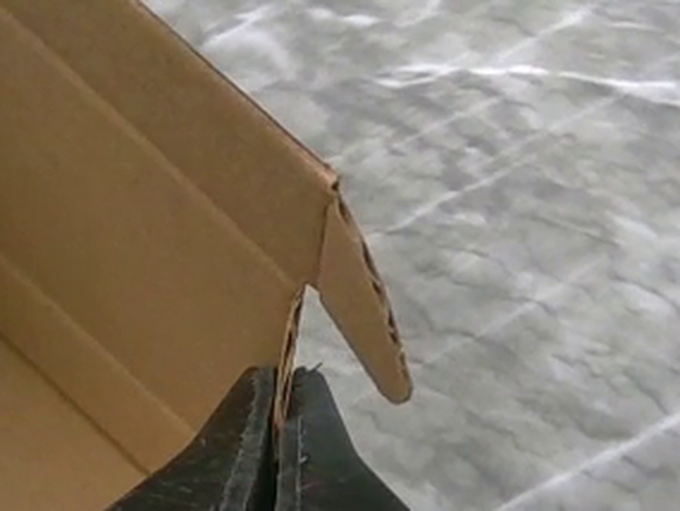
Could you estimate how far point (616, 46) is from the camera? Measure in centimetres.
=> 26.0 cm
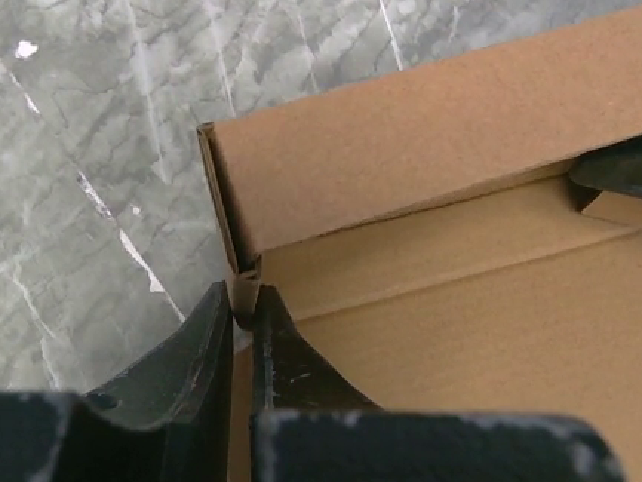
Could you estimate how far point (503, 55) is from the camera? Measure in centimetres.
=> 10.6 cm
